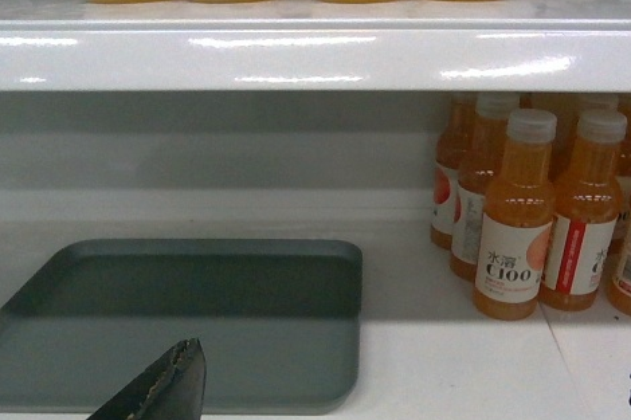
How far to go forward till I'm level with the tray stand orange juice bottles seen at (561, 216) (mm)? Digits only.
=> 354
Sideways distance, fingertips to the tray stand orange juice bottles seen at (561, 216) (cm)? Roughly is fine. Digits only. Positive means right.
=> +17
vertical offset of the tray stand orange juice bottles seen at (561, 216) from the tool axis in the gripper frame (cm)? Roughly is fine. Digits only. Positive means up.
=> -16
